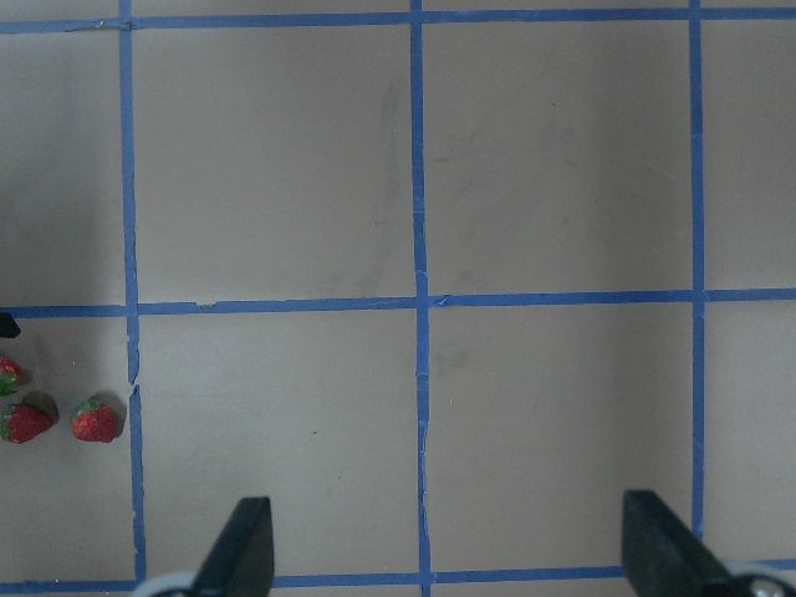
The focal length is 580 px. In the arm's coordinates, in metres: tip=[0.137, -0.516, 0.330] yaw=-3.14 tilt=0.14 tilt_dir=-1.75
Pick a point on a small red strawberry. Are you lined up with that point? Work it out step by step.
Small red strawberry: at (92, 417)
Where the gripper would land: (409, 380)
Gap right in the image ≈ -0.257 m
Gap up in the image ≈ -0.022 m
Image right, in the arm's axes = (cos(yaw), sin(yaw)) = (cos(-3.14), sin(-3.14)) = (-1.000, -0.002)
Image up, in the arm's axes = (-sin(yaw), cos(yaw)) = (0.002, -1.000)
Move = gap right × image right + gap up × image up = -0.257 × (-1.000, -0.002) + (-0.022) × (0.002, -1.000) = (0.257, 0.023) m
Goal = tip + move = (0.137, -0.516) + (0.257, 0.023) = (0.394, -0.493) m
Length of the move = √(0.257² + 0.023²) = 0.258 m
Lined up (within 0.02 m)? 0.258 ≥ 0.02, so no
